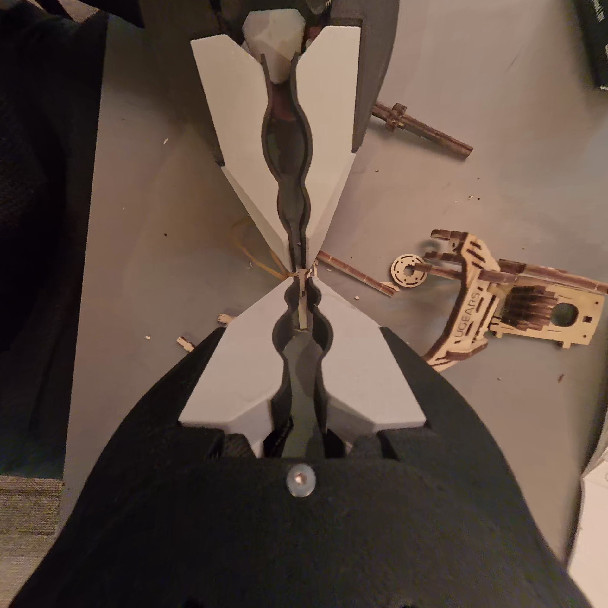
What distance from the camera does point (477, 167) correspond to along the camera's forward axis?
0.529ft

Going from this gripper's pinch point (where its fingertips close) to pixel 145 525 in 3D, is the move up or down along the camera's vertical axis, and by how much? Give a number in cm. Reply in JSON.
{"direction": "down", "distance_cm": 5.3}

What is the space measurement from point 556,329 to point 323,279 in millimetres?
128

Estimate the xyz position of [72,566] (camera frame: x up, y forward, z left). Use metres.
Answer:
(-0.043, 0.042, 0.038)

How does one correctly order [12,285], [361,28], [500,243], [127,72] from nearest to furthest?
1. [361,28]
2. [500,243]
3. [12,285]
4. [127,72]

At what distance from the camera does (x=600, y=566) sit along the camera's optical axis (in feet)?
0.395

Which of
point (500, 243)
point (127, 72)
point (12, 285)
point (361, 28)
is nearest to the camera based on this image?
point (361, 28)

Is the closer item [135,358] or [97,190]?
[135,358]

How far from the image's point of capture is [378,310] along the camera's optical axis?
15.5 centimetres

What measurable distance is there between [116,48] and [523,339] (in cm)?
37.5

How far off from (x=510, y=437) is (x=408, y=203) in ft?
0.475

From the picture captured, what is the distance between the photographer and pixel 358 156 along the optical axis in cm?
17.3

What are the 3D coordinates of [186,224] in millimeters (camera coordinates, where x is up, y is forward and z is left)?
(56, 181, 83)

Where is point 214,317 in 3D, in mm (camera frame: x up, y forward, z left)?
(-9, 168, 59)

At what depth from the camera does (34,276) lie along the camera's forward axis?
0.189 meters

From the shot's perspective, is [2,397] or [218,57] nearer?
[218,57]

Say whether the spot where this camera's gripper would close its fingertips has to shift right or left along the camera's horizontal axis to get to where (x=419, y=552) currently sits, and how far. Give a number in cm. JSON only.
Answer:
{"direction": "right", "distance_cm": 1.8}

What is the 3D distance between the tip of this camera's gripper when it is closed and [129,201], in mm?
150

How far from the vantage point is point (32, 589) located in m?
0.040

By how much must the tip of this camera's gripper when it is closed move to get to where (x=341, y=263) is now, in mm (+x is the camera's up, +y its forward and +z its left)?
(10, 5, -23)

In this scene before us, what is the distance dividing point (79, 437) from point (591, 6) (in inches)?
16.41

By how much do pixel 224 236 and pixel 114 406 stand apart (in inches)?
5.22

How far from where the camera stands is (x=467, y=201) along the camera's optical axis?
15.9 cm

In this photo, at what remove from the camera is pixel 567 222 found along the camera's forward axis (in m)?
0.149

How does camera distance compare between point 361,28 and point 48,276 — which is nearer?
point 361,28

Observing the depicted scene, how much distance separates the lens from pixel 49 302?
0.193 metres

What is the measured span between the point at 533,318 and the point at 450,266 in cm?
4.8
